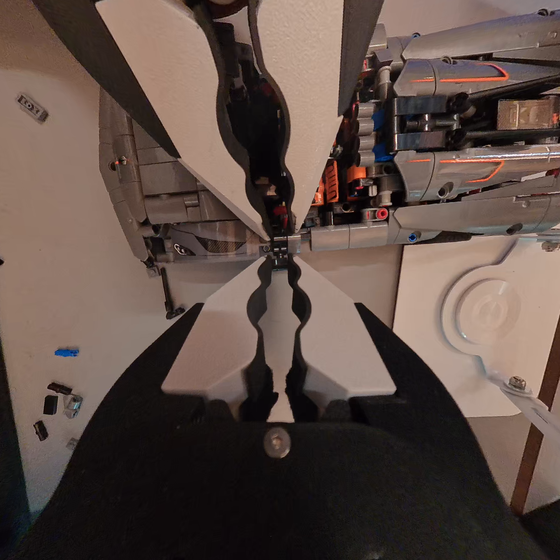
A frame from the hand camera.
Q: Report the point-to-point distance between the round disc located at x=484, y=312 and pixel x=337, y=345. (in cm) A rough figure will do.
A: About 21 centimeters, straight-line.
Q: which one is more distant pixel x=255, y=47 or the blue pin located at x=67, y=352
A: The farther one is the blue pin located at x=67, y=352.
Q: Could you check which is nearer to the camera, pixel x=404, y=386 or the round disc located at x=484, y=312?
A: Pixel x=404, y=386 is nearer.
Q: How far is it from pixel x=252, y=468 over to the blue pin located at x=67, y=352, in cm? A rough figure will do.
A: Approximately 22 centimeters.
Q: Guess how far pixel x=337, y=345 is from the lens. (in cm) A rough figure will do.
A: The camera is 8 centimeters from pixel x=337, y=345.
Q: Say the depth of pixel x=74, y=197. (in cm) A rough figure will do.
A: Close to 17 centimeters.
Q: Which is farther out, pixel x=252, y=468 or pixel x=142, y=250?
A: It's pixel x=142, y=250.
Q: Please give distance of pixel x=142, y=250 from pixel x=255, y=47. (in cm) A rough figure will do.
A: Around 12 centimeters, point to point.
